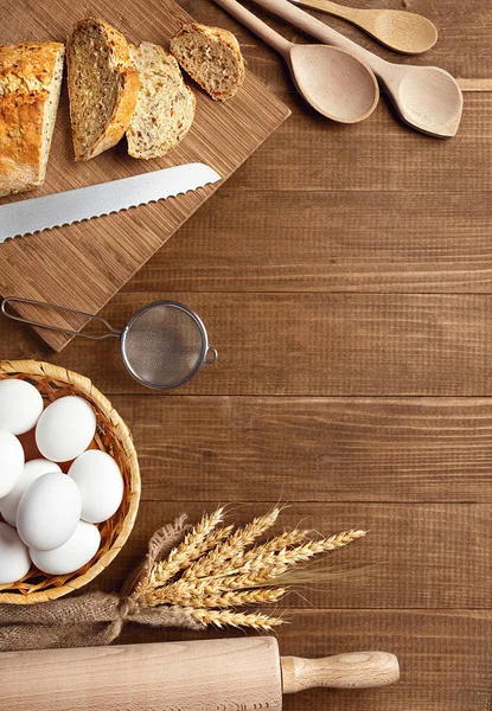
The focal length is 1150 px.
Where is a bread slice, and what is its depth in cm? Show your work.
Location: (98, 87)
Edges: (98, 19), (98, 154)
Span in the image = 154 − 19 = 135 px
Actual span ≈ 10.2 cm
Depth = focal length × actual span / span in the image = 1150 × 10.2 / 135 = 86.9 cm
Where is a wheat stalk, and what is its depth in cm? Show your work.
Location: (234, 569)
Edges: (139, 595), (364, 533)
Span in the image = √((364 − 139)² + (595 − 533)²) = 233 px
Actual span ≈ 17.8 cm
Depth = focal length × actual span / span in the image = 1150 × 17.8 / 233 = 87.9 cm
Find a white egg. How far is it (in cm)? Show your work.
Location: (49, 511)
Edges: (34, 548), (64, 474)
Span in the image = √((64 − 34)² + (548 − 474)²) = 80 px
Actual span ≈ 5.4 cm
Depth = focal length × actual span / span in the image = 1150 × 5.4 / 80 = 77.6 cm
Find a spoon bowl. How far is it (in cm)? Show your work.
Location: (333, 82)
Edges: (289, 50), (372, 110)
Span in the image = √((372 − 289)² + (110 − 50)²) = 102 px
Actual span ≈ 8.2 cm
Depth = focal length × actual span / span in the image = 1150 × 8.2 / 102 = 92.5 cm
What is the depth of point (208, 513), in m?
0.903
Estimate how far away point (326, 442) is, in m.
0.908
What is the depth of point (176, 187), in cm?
89.1
